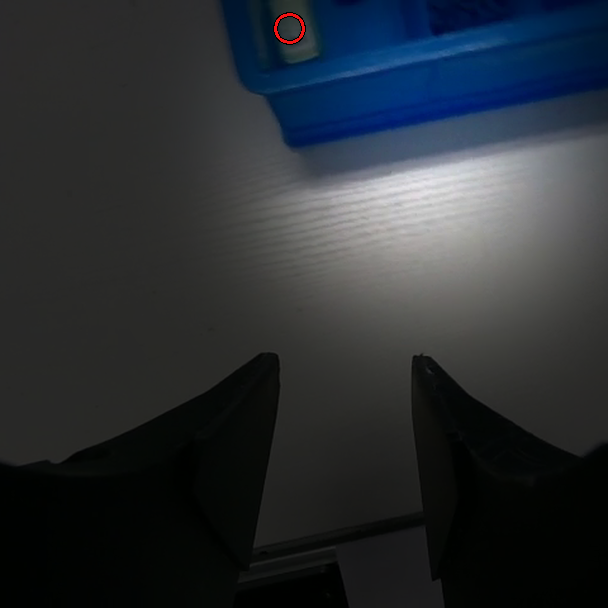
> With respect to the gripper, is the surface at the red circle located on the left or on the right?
left
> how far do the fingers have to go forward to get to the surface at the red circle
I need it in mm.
225
